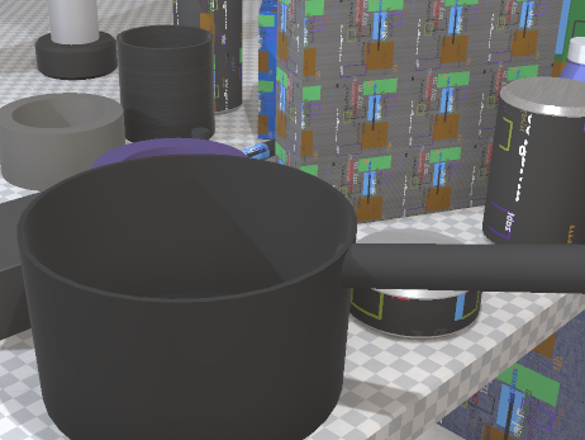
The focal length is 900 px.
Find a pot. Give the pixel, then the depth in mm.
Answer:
(250, 344), 399 mm

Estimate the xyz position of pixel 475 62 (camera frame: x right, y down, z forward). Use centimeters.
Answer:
(13.0, -11.1, 64.7)

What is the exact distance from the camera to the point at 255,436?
0.425m

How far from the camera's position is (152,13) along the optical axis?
4.127ft

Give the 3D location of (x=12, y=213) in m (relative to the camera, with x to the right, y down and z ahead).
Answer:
(-0.178, -0.004, 0.570)

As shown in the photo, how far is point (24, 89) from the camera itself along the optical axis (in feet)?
3.090

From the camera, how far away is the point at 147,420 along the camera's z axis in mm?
411

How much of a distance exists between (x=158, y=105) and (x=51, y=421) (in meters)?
0.385

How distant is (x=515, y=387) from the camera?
1314 millimetres

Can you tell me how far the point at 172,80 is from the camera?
0.775 m

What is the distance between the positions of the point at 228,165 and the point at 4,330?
0.530 feet

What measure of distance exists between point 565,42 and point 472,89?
0.412 feet

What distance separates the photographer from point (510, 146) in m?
0.602

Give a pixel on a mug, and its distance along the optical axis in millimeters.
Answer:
(166,81), 774 millimeters

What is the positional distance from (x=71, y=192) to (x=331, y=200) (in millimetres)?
143

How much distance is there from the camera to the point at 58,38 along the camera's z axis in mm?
972

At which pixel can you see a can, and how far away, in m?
[546,161], 0.591 m
